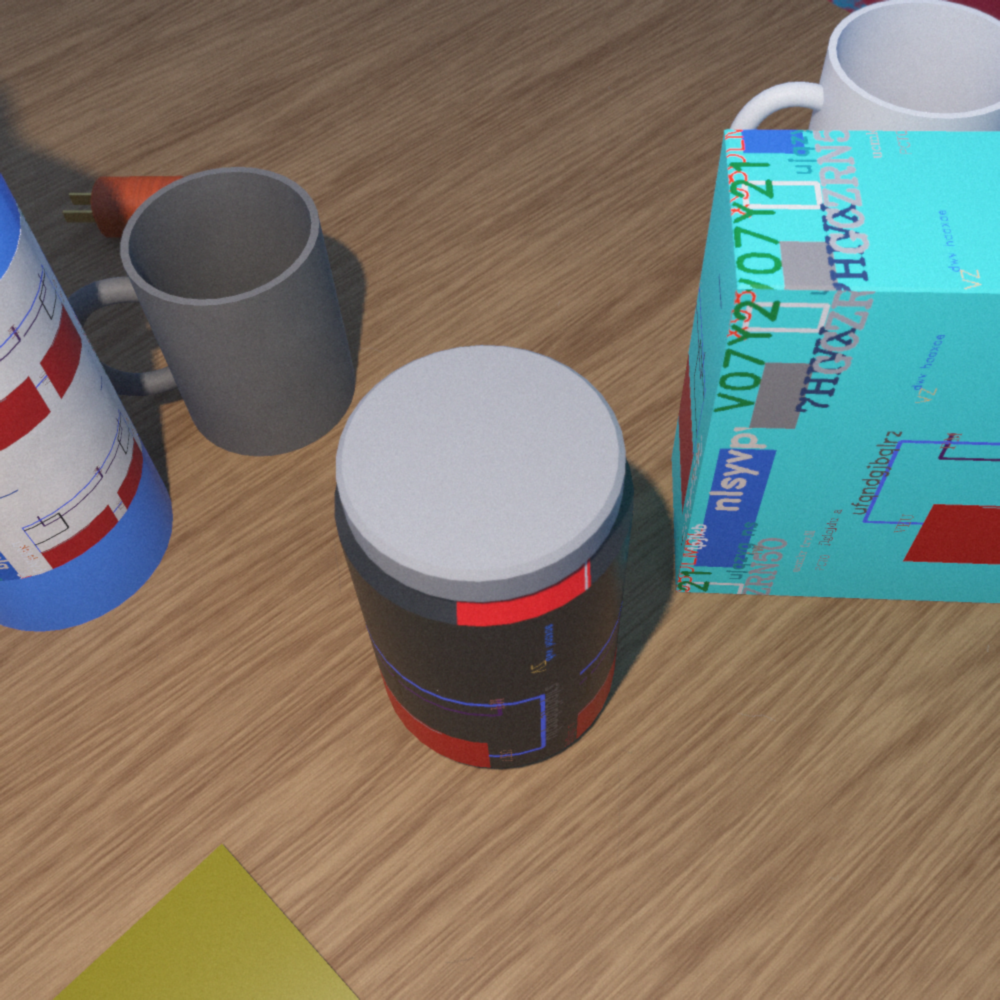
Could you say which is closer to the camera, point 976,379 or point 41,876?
point 976,379

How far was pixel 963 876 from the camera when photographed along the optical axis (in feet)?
1.168

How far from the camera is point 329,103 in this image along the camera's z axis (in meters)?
0.594

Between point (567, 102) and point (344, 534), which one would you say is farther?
point (567, 102)

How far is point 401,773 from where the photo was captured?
0.383m

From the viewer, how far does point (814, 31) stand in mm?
614

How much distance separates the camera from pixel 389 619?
303mm

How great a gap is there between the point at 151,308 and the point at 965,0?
2.012 meters

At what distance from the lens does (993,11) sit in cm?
193.2

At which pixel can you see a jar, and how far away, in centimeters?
[488, 548], 27.6 centimeters

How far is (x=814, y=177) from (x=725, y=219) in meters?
0.026

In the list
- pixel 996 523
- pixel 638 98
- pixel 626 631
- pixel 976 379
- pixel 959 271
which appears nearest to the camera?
pixel 959 271

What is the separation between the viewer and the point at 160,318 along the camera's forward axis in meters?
0.401

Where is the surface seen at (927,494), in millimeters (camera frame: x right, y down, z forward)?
(140, -2, 353)

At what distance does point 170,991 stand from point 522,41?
51.5 cm

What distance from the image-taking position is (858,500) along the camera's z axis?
14.12 inches

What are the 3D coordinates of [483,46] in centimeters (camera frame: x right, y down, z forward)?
(-0.9, -25.9, 61.8)

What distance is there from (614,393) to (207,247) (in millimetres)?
184
